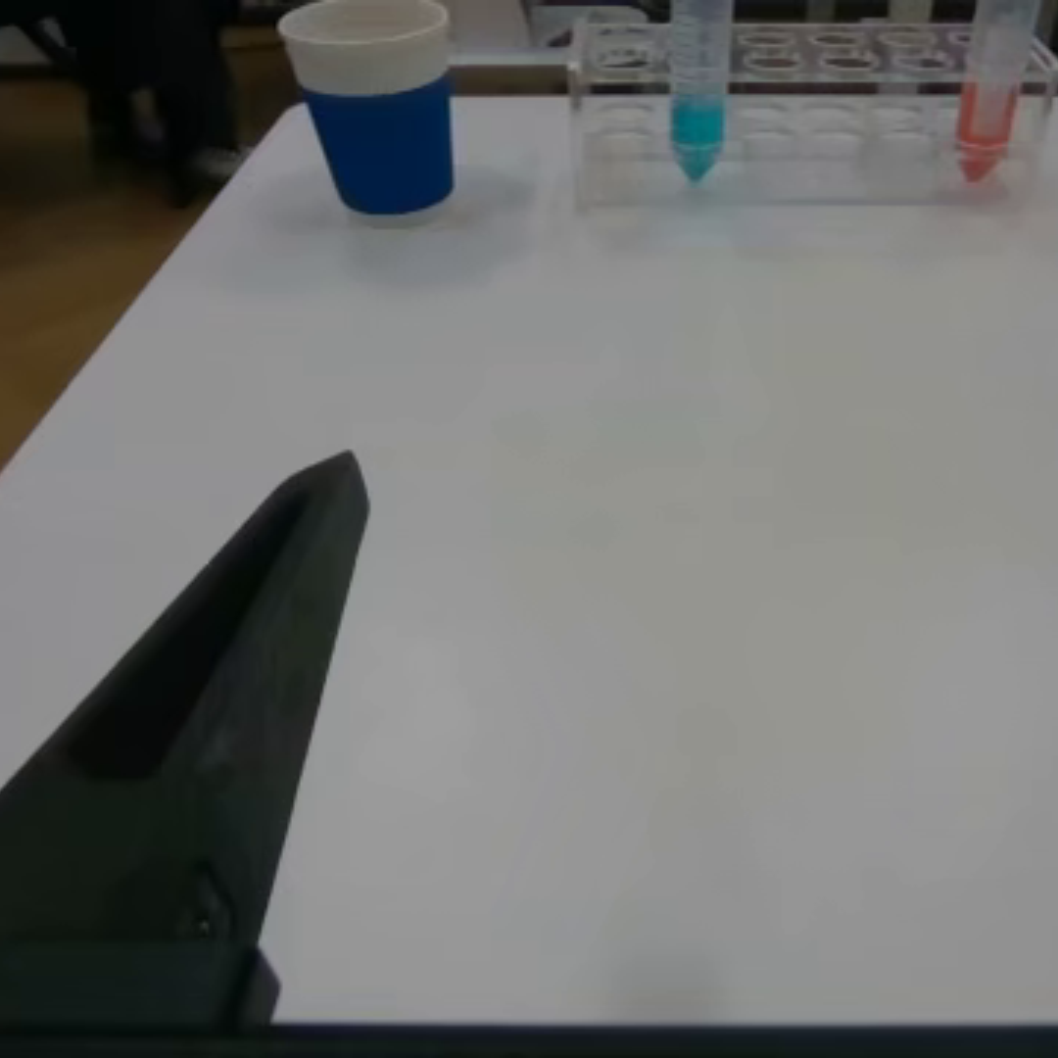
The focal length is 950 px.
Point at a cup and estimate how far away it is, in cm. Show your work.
Pixel: (368, 45)
Endpoints: (309, 114), (447, 111)
Span in the image = sqrt((447 - 309)**2 + (114 - 111)**2) = 138 px
Actual span ~ 6.4 cm
Distance from the camera = focal length * actual span / span in the image = 950 * 6.4 / 138 = 44.1 cm
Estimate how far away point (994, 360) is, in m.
0.398
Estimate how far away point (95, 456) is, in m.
0.352
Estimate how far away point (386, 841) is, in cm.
24.2
